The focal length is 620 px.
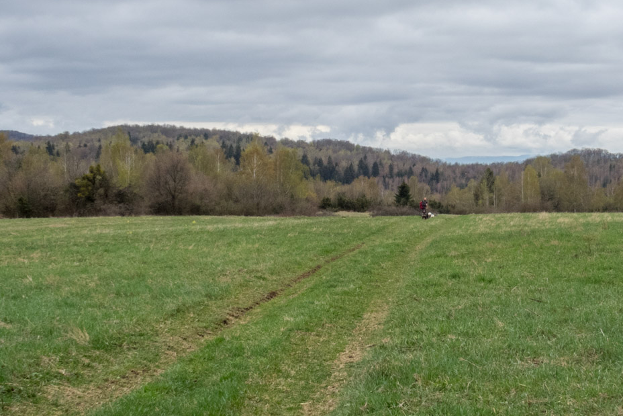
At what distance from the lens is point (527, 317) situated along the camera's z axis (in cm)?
1436

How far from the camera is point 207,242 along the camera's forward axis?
33.8 metres

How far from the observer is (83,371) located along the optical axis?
42.3ft

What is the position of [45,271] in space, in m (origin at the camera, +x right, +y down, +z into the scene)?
(-9.04, 2.29, 23.91)

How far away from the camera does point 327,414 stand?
31.5ft

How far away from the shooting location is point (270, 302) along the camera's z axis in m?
19.5

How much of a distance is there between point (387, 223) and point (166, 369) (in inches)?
1562

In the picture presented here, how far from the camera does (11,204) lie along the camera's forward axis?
8797cm

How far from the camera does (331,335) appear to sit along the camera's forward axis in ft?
48.9

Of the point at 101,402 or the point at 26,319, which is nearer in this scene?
the point at 101,402

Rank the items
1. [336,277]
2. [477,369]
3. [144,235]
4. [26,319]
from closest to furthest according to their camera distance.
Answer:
[477,369] < [26,319] < [336,277] < [144,235]

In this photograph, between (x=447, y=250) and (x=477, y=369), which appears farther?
(x=447, y=250)

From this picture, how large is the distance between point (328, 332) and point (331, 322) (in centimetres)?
101

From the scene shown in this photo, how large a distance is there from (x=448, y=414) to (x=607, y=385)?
2.68m

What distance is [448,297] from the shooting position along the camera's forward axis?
59.0 feet

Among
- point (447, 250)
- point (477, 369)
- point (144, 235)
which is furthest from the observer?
point (144, 235)

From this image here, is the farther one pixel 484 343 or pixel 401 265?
pixel 401 265

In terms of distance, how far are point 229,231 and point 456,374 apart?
31.2 metres

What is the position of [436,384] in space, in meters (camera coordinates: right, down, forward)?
(2.07, 2.91, 9.97)

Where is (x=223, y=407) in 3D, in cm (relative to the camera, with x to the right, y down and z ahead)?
(-134, 321, 1030)

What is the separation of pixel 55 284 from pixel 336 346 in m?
10.9

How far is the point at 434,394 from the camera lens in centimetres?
942

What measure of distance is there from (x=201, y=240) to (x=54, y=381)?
22.5 metres
